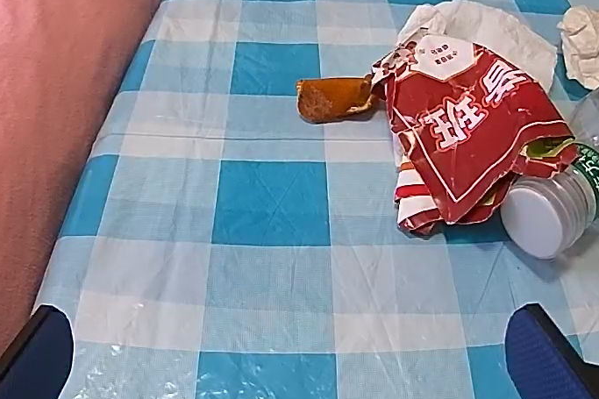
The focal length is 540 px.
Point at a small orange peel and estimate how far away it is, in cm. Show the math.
Pixel: (334, 99)
Edge pixels: (296, 102), (377, 97)
Size in pixels = √((377 - 296)² + (102 - 97)²) = 81 px
Physical size ≈ 4.7 cm
Distance = focal length × physical size / size in pixels = 540 × 4.7 / 81 = 31.3 cm
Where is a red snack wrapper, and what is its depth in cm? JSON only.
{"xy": [470, 138], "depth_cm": 25.8}
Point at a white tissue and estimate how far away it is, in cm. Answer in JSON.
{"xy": [474, 22], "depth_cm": 35.9}
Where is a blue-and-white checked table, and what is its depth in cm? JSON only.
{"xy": [273, 239], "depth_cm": 25.1}
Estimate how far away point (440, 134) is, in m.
0.27
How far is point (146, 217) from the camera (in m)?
0.26
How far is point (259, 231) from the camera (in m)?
0.25
